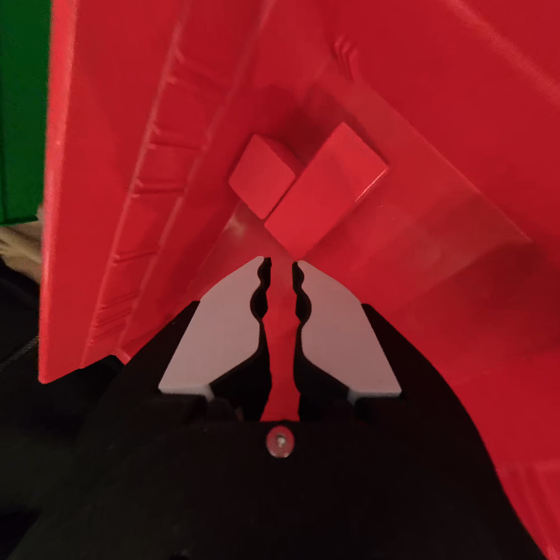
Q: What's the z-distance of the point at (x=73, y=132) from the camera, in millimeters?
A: 69 millimeters
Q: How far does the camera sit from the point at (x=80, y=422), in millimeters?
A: 273 millimeters
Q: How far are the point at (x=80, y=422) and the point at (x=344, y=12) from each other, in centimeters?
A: 40.8 centimeters
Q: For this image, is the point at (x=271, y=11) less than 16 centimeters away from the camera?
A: Yes
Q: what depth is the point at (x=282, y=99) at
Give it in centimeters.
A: 11.4 centimeters
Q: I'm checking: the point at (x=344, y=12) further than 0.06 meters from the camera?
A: Yes
